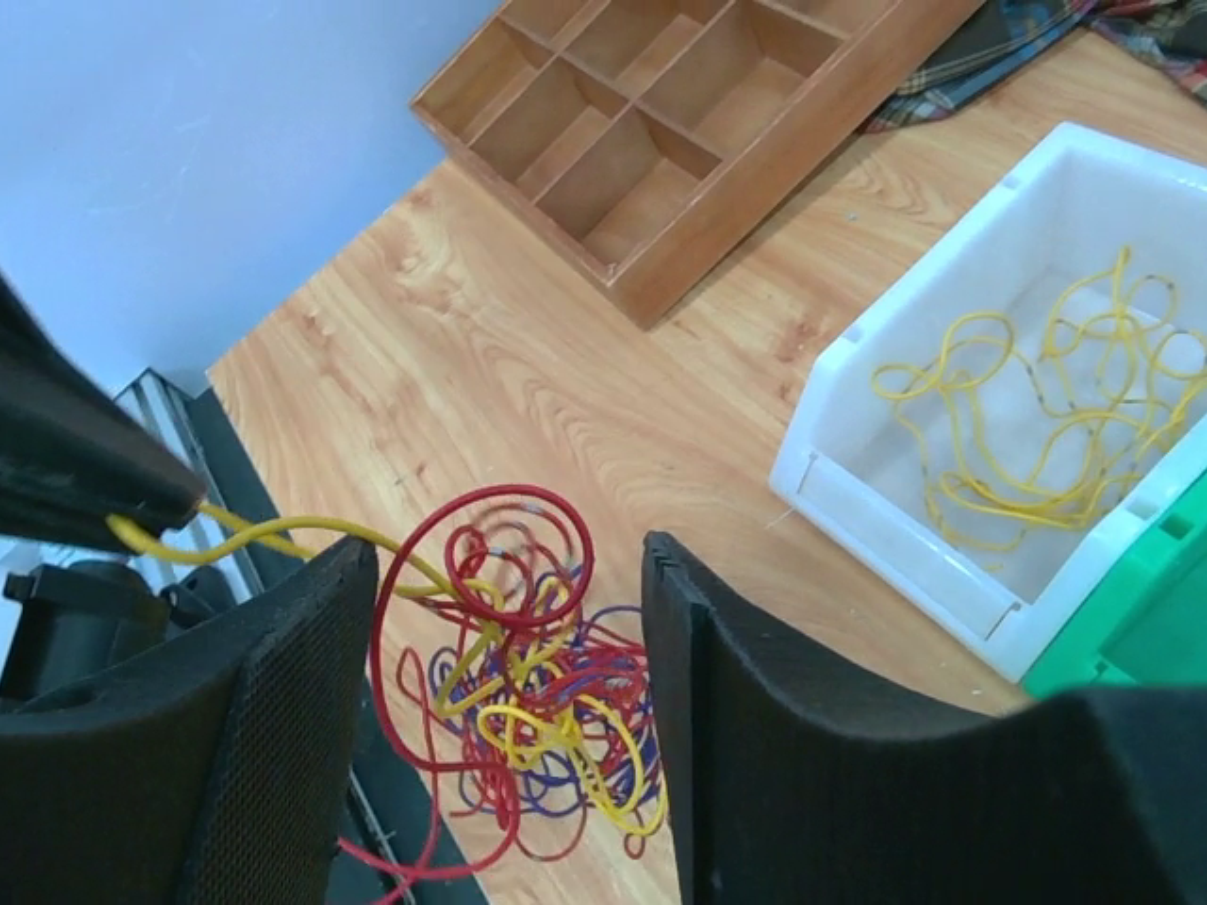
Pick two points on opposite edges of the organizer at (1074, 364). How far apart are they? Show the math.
Real size ≈ 12.2 cm
Edges: (941, 240), (1195, 477)
Size in pixels = √((1195 - 941)² + (477 - 240)²) = 347 px
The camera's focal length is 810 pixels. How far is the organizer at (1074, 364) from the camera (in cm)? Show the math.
Depth = focal length · real size / size in pixels = 810 · 12.2 / 347 = 28.5 cm
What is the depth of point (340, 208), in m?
0.631
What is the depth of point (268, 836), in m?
0.092
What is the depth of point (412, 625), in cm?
42.9
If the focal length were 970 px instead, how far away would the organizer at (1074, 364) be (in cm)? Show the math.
Depth = focal length · real size / size in pixels = 970 · 12.2 / 347 = 34.1 cm
